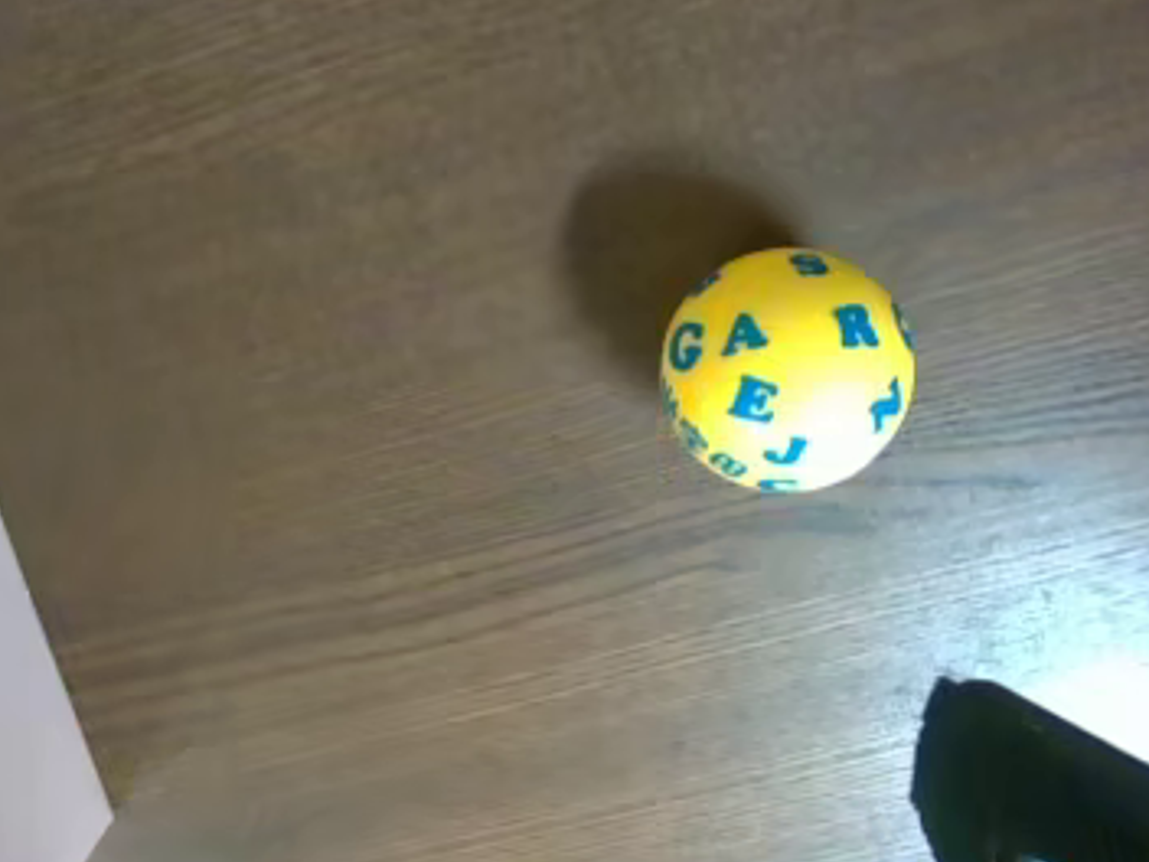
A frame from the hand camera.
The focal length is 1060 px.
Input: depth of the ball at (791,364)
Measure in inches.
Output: Approximately 10.3 in.
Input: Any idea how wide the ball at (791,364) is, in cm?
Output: Looks like 6.2 cm.
